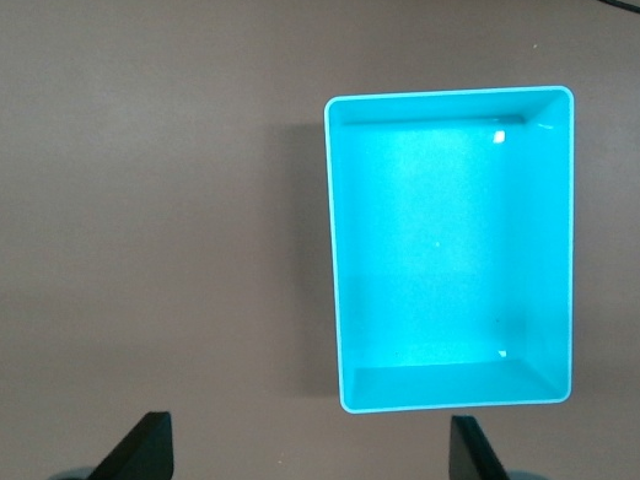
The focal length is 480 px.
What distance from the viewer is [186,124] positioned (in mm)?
567

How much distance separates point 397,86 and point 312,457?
0.469 m

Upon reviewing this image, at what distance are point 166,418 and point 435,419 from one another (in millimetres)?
507

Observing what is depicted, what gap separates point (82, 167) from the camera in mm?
580

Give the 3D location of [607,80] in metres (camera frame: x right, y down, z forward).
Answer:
(0.332, -0.185, 0.532)

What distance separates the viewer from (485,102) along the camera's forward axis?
1.537 feet

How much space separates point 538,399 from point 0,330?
0.637 metres

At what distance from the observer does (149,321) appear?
1.950ft

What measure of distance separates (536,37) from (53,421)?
29.66 inches

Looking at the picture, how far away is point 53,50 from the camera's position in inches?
22.36

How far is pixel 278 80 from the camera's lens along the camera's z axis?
0.555 meters

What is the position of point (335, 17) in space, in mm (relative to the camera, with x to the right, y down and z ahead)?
(19, -252, 544)

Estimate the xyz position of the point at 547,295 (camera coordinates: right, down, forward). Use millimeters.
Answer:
(243, 59, 493)

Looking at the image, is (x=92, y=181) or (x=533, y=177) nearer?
(x=533, y=177)

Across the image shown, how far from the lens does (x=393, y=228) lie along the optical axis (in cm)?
56.1

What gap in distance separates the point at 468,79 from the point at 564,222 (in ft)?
0.663

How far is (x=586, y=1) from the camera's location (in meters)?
0.525

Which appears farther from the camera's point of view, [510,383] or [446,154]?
[446,154]

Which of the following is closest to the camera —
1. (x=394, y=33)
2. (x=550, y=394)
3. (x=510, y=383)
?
(x=550, y=394)

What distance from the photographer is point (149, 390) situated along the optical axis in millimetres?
604

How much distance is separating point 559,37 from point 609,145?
0.452 ft

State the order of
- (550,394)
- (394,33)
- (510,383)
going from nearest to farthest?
(550,394) → (510,383) → (394,33)

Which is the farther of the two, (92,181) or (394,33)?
(92,181)
